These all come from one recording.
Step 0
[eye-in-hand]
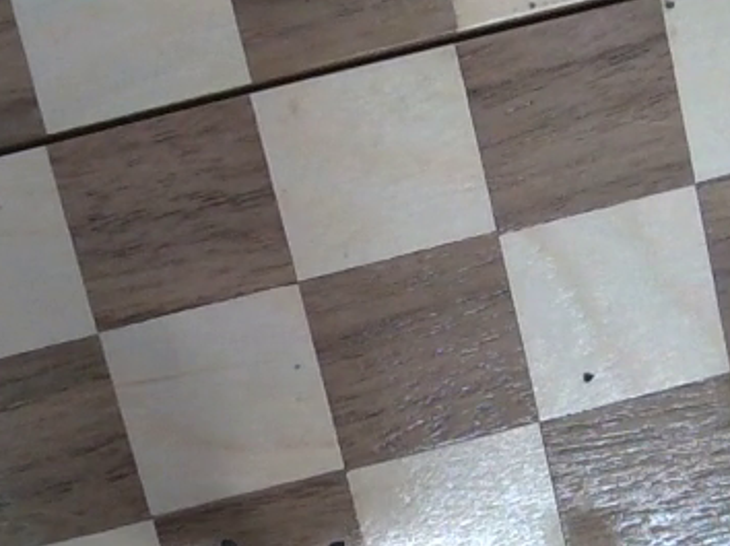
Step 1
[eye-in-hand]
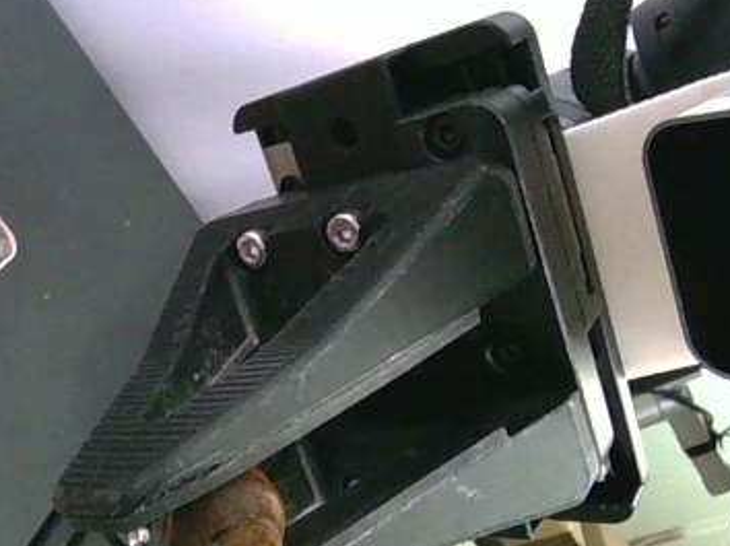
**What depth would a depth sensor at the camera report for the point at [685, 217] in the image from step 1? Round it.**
about 5 inches

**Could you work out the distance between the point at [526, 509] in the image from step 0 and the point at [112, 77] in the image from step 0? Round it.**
about 4 inches

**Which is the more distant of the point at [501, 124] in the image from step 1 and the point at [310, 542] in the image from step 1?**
the point at [501, 124] in the image from step 1

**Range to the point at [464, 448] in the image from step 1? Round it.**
about 5 inches

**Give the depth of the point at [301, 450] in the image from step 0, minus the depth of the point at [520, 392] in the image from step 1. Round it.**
-1 inch

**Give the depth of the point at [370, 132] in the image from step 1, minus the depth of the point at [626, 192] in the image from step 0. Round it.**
1 inch

